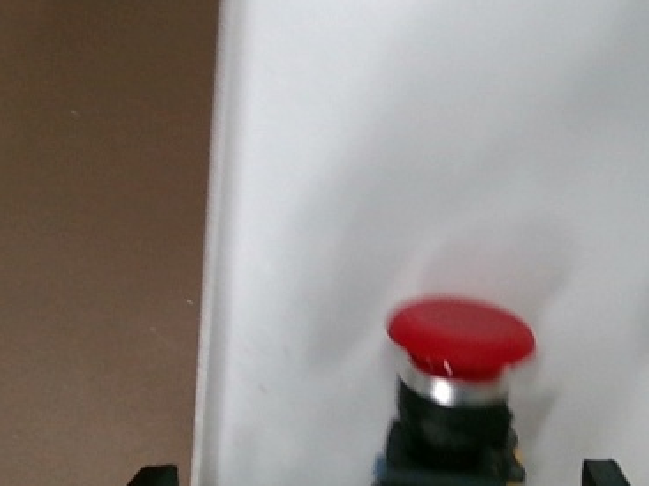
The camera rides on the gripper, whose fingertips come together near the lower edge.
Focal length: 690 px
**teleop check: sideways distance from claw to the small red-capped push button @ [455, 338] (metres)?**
0.02 m to the right, roughly.

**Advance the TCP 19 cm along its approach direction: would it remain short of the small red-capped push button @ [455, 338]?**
no

